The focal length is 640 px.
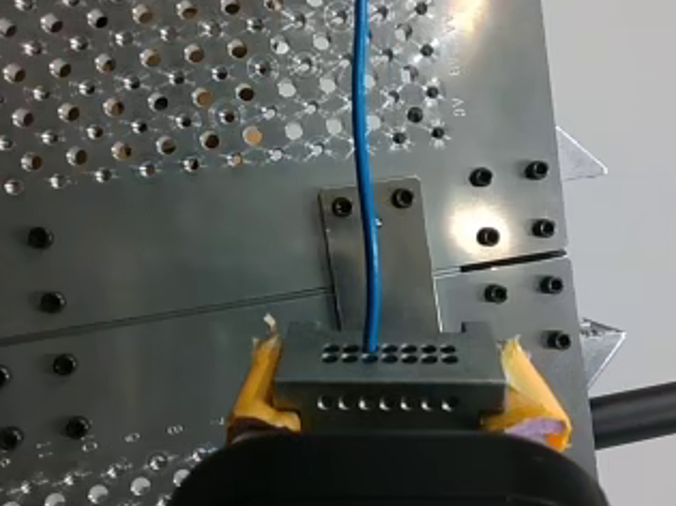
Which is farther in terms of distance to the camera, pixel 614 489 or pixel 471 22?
pixel 614 489

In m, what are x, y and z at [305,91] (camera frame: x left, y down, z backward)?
(0.015, -0.078, -0.315)

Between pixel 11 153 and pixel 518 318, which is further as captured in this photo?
pixel 518 318

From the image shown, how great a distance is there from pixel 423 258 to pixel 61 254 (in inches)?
6.72

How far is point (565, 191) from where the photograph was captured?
368mm

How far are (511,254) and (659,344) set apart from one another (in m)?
0.13

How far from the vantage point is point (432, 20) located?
12.54 inches

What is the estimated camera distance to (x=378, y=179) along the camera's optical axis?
319 mm

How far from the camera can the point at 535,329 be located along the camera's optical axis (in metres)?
0.33

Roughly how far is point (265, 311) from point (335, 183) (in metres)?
0.07

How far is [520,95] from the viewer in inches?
12.75

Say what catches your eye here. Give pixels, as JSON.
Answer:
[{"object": "grey connector", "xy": [385, 367]}]

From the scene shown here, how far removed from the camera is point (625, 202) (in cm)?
37.2

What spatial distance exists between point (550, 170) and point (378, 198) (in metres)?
0.09

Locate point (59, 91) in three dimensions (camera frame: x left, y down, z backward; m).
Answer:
(0.126, -0.073, -0.307)

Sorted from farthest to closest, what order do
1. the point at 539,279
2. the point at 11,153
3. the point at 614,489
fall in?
the point at 614,489 → the point at 539,279 → the point at 11,153

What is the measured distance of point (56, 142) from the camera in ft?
1.01

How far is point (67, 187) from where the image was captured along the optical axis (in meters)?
0.31
